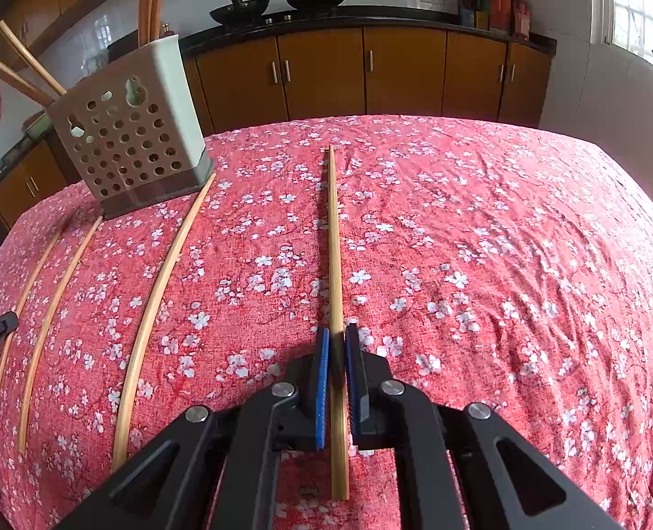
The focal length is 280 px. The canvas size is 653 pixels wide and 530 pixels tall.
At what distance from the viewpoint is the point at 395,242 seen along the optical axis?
0.557 ft

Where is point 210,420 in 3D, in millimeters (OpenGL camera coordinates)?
(-33, -43, -65)

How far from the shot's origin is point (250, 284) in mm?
158

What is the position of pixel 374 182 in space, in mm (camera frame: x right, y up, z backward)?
(38, 66, -215)

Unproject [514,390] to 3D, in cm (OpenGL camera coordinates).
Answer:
(8.8, -6.0, -10.1)

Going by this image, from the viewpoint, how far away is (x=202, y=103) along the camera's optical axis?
1.093m

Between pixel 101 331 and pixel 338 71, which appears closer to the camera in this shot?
pixel 101 331

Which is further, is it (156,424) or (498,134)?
(498,134)

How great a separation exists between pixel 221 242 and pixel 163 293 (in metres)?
0.053

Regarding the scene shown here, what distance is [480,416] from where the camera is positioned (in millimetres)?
61

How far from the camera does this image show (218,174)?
0.812 ft

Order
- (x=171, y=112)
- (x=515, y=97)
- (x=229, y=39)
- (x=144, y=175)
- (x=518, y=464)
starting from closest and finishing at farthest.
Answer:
(x=518, y=464), (x=171, y=112), (x=144, y=175), (x=229, y=39), (x=515, y=97)

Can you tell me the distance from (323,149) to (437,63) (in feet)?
4.209

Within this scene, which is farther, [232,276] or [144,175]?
[144,175]

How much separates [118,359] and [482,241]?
245 millimetres

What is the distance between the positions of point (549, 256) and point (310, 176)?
0.198m

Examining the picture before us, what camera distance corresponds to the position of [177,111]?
0.176m

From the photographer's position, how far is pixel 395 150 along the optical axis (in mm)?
249

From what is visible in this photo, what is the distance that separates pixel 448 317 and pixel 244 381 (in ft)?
0.346

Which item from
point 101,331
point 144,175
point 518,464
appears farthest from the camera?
point 144,175

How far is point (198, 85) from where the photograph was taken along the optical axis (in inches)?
39.98

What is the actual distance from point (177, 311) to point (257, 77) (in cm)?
128.1

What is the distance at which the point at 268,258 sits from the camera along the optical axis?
0.556ft
